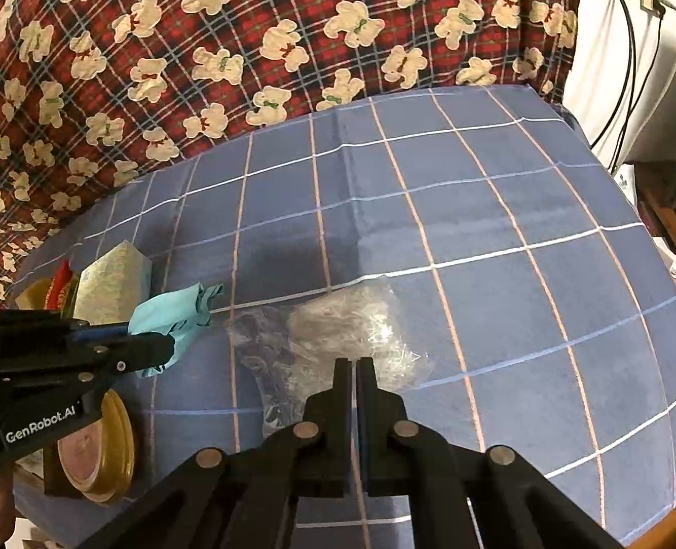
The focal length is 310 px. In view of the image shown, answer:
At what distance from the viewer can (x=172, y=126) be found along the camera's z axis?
38.5 cm

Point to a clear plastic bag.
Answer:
(346,328)

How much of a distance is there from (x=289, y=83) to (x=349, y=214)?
23.9 centimetres

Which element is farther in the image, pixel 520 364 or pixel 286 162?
pixel 286 162

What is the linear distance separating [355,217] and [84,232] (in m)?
0.494

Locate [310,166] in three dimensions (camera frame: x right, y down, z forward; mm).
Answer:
(-33, -126, 347)

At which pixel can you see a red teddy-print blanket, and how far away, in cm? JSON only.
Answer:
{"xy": [245, 39], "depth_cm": 30.3}

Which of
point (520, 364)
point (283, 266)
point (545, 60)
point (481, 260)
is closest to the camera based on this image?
point (520, 364)

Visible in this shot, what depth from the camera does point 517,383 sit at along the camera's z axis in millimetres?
186

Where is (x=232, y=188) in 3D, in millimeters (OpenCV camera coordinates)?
(-130, -107, 360)

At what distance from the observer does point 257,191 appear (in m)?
0.346

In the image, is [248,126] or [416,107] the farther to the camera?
[248,126]

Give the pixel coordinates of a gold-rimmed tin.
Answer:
[98, 449]

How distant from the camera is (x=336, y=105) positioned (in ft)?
1.364

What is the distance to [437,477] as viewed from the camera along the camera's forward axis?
5.6cm

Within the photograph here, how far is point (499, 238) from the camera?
0.812ft

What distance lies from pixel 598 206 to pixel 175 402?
0.457 m

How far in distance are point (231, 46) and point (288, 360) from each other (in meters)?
0.394

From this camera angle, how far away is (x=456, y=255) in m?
0.249

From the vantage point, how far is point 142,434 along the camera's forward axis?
8.66 inches
